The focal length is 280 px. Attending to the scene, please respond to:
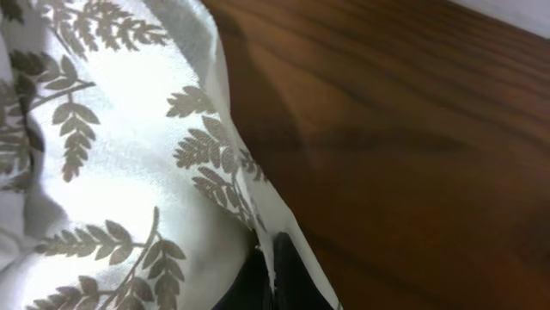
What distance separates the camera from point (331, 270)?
10.2cm

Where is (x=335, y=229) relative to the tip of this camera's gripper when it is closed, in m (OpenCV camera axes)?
(0.024, -0.007, 0.010)

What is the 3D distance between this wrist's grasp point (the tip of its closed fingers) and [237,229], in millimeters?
15

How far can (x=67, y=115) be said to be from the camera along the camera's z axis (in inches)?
3.92

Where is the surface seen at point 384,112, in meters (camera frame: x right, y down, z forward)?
(0.046, -0.017, 0.115)

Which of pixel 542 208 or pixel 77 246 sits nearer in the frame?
pixel 77 246

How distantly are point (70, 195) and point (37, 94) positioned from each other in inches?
1.54

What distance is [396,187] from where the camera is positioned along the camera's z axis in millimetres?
110

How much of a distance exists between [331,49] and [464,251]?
9.7cm

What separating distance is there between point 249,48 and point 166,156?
5.4 centimetres

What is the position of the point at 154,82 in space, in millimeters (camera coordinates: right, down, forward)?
(-43, -26, 102)

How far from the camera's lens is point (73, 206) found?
97mm

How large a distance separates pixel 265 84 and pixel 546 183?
0.126m

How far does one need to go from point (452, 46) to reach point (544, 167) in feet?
0.214

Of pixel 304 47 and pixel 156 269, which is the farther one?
pixel 304 47

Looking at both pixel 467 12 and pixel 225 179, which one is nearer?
pixel 225 179

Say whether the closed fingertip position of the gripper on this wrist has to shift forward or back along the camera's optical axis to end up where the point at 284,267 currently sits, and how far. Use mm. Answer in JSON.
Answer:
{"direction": "back", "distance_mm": 25}

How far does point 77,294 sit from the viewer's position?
0.091 meters

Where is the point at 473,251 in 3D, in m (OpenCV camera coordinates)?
(0.079, 0.038, 0.109)

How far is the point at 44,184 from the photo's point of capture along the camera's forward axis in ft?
0.320

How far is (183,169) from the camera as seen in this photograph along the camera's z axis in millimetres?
97

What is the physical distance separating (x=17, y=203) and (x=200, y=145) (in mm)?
66

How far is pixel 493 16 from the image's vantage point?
0.130 m

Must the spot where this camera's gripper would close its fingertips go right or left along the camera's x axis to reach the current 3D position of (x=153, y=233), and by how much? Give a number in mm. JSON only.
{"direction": "left", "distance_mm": 41}

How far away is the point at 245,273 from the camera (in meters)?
0.067
